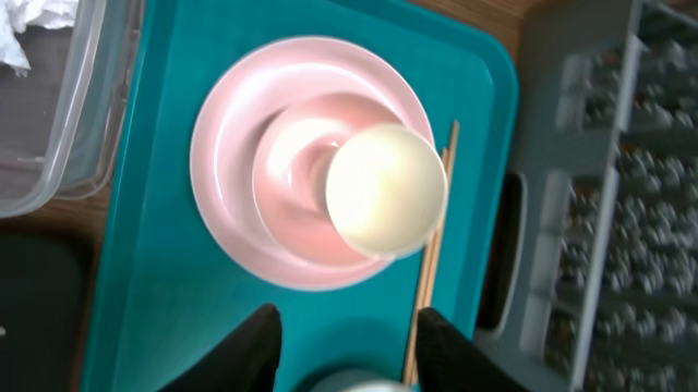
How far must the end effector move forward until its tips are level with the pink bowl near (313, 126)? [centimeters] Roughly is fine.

19 centimeters more.

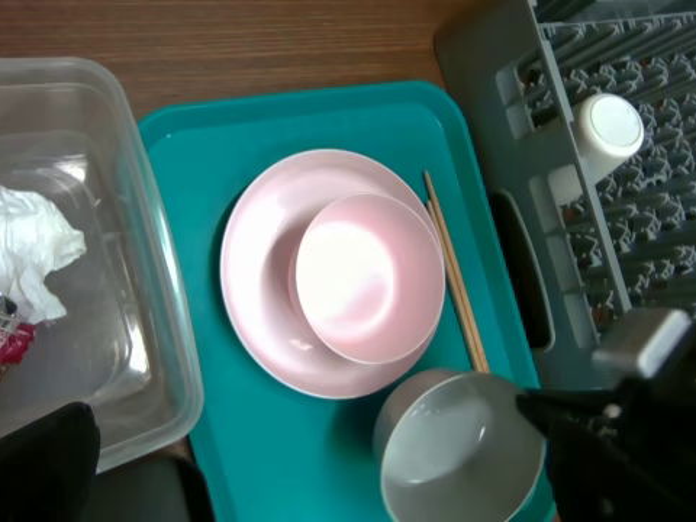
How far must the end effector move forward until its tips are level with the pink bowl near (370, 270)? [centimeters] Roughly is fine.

27 centimeters more.

